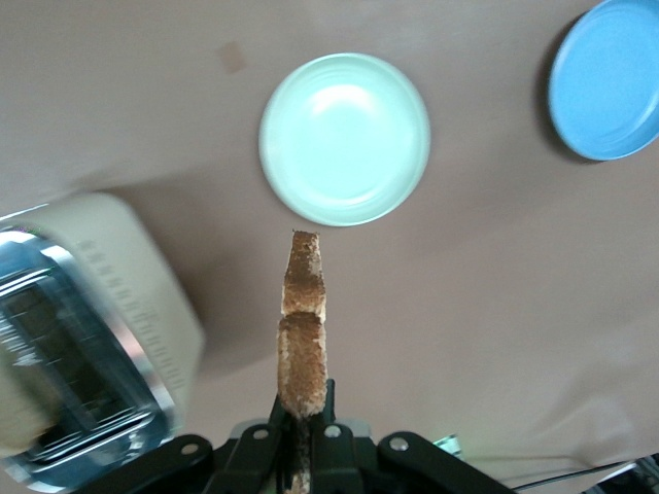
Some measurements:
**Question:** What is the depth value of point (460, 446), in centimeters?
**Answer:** 67.3 centimeters

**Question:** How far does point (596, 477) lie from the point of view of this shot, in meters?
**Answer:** 0.749 meters

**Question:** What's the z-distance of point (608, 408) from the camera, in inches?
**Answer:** 27.6 inches

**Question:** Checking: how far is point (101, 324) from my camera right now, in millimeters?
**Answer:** 329 millimeters

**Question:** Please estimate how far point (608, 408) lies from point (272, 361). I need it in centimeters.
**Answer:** 60.2 centimeters

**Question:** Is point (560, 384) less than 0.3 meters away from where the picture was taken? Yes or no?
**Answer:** no

